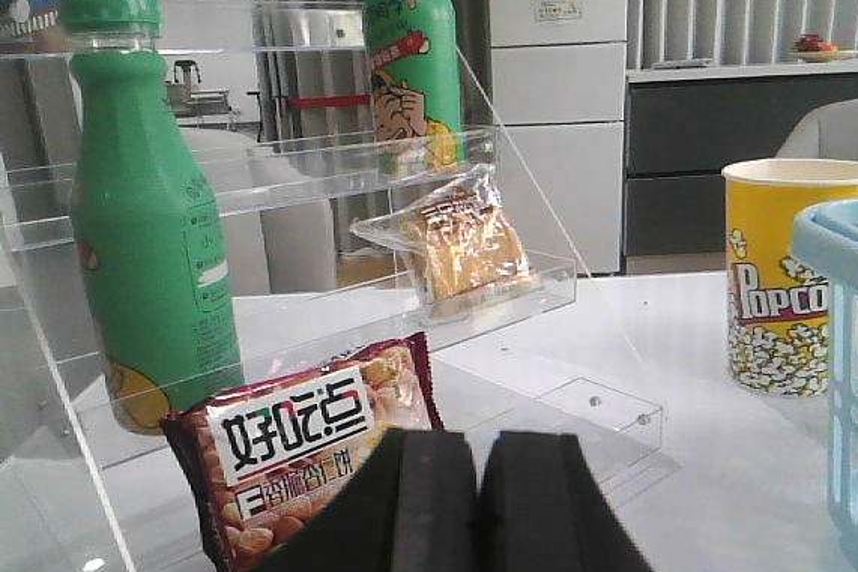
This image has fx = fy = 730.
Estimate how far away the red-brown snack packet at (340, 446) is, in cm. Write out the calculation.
Physical size ≈ 13.1 cm
Endpoints: (194, 496), (437, 413)
Apparent size = √((437 − 194)² + (496 − 413)²) = 257 px
Depth = focal length × physical size / apparent size = 730 × 13.1 / 257 = 37.2 cm
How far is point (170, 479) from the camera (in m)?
0.52
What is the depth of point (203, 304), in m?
0.36
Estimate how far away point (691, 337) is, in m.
0.73
